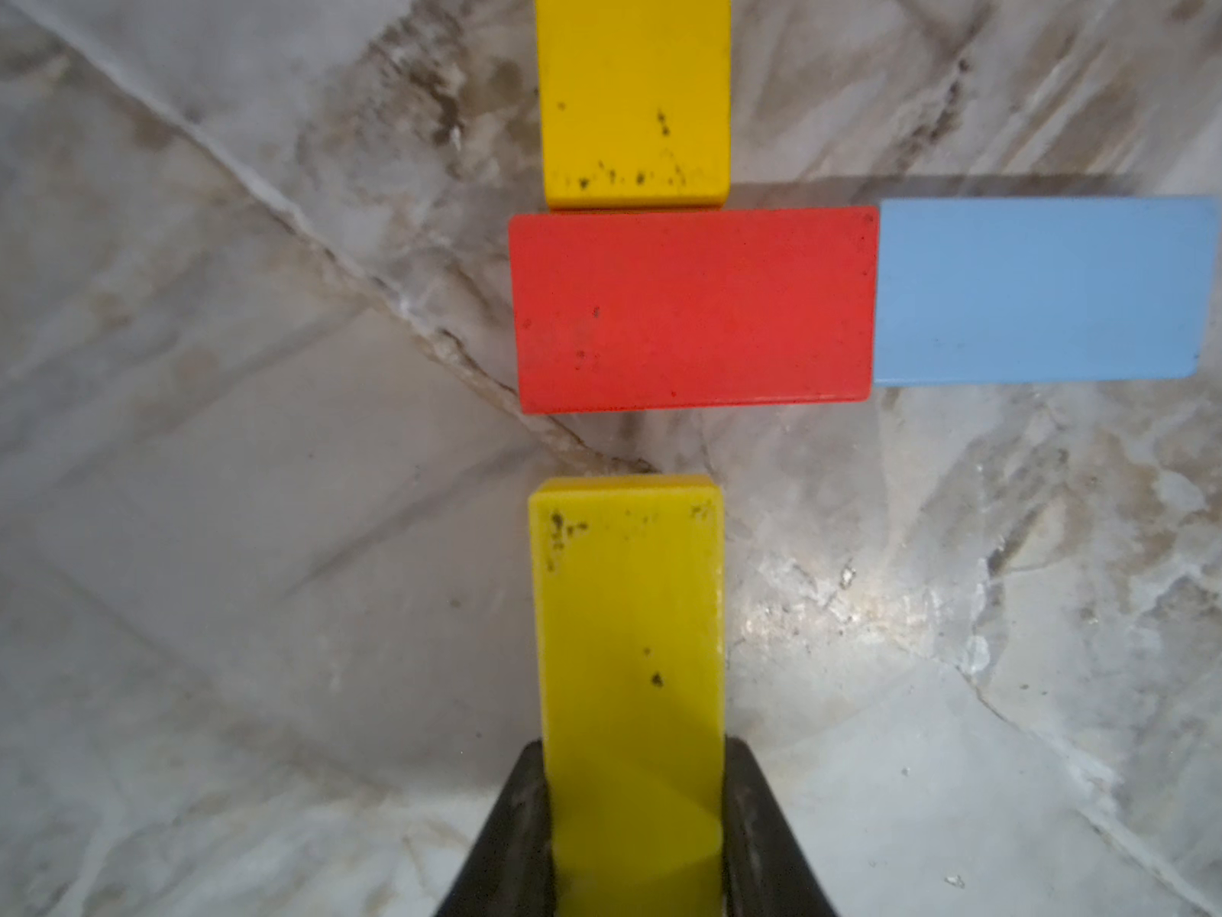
What's your best estimate of how long the blue block at pixel (1042, 290) is? Round it. Tell me briefly.
Answer: 6 centimeters.
Along the viewing direction, how far away is the red block at pixel (690, 309)? Round it. Tell me briefly.
Answer: 8 centimeters or so.
From where this photo was taken, how far away is the long yellow block at pixel (632, 675)? Round it. Tell me briefly.
Answer: Depth: 8 centimeters.
